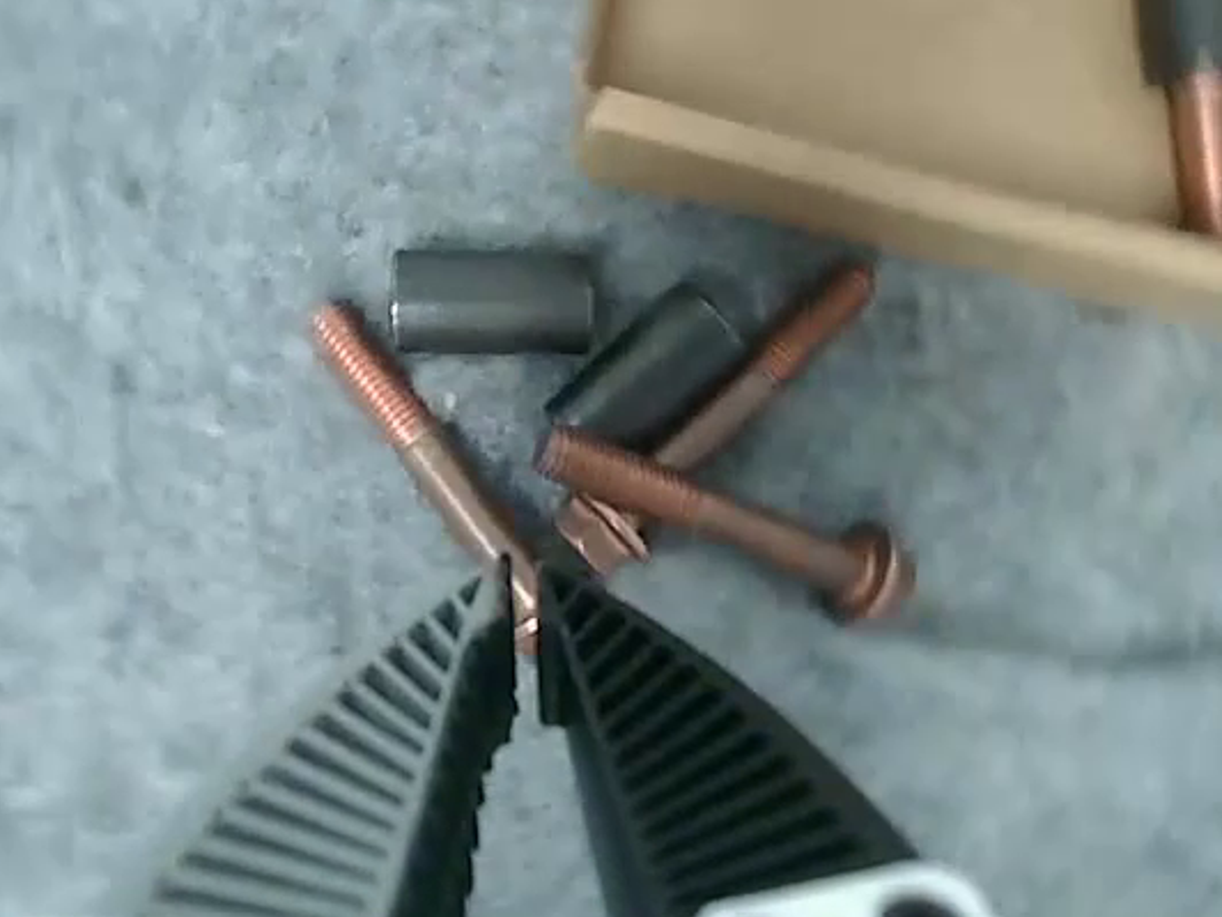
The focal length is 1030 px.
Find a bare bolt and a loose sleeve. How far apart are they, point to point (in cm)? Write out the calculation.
Bare bolt: pixel (717, 513), depth ≈ 17.8 cm
Loose sleeve: pixel (492, 299), depth ≈ 17.5 cm
Gap in the image plane ≈ 5.3 cm
Depth gap = 17.8 - 17.5 = 0.3 cm
Total distance = √(gap in the image plane² + depth gap²) = √(5.3² + 0.3²) = 5.3 cm
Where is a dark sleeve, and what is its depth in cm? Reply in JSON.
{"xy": [648, 368], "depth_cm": 17.9}
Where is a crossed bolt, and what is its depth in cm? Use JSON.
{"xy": [798, 334], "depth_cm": 18.5}
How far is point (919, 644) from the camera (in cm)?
19.1
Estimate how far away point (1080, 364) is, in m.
0.188
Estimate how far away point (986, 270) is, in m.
0.187
